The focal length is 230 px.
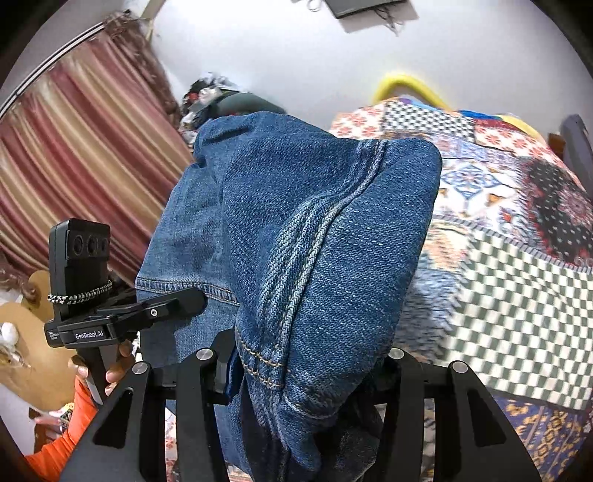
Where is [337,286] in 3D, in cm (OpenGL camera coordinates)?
(1.1, -1.1, -6.4)

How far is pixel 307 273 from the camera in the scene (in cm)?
6.7

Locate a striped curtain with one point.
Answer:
(74, 167)

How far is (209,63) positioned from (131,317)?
1.987 meters

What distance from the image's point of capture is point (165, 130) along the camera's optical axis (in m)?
1.395

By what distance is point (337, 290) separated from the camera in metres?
0.064

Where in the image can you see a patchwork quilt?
(519, 259)

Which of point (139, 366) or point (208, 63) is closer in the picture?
point (139, 366)

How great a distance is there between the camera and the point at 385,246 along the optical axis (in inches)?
2.53

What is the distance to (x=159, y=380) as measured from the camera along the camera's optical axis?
0.061 meters

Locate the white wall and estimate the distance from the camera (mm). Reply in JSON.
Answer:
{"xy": [296, 55], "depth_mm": 1037}

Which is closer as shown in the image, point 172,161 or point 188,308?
point 188,308

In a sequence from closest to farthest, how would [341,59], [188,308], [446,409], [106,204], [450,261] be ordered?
1. [446,409]
2. [188,308]
3. [450,261]
4. [341,59]
5. [106,204]

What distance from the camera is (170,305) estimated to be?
0.458 ft

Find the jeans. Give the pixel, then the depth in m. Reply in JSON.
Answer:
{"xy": [315, 241], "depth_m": 0.068}

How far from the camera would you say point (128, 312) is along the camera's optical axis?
4.80 inches

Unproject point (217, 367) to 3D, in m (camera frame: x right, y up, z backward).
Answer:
(-0.030, -0.043, -0.072)

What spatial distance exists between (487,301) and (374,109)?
0.562 metres

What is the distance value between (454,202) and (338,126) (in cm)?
44.4

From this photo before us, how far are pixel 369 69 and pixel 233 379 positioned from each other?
4.771 feet

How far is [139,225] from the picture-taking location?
4.540 feet
